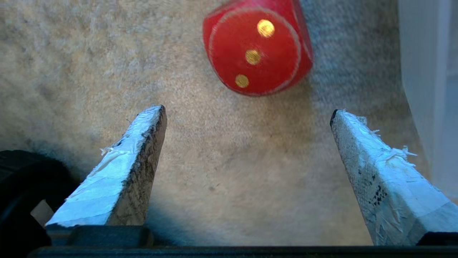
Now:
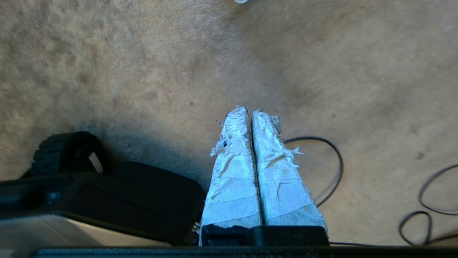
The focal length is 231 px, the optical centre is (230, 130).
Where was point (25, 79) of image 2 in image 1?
out of view
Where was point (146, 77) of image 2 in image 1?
hidden
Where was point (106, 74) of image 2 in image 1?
[85, 102]
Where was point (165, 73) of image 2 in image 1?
[183, 140]
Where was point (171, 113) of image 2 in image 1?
[175, 184]
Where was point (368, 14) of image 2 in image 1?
out of view
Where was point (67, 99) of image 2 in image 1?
[19, 108]
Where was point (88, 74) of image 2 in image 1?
[54, 91]
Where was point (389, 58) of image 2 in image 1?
out of view
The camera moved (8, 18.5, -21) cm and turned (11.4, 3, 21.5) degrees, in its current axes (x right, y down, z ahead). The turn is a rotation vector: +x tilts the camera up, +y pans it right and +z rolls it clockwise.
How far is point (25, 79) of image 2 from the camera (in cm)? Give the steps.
In image 1: out of view, so can't triangulate
Estimated depth ≈ 44.1 cm
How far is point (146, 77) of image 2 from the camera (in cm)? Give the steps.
In image 1: hidden, so can't triangulate
Estimated depth ≈ 44.3 cm
